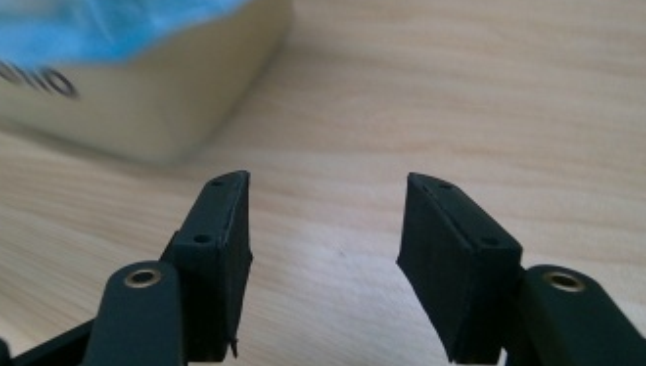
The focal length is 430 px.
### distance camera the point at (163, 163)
19.0 centimeters

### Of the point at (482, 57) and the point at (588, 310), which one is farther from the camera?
the point at (482, 57)

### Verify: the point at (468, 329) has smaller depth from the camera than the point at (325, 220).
yep

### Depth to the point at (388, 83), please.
21.7 centimeters

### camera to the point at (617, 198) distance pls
17.3 centimeters

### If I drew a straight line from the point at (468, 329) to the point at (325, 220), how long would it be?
9.9 centimeters

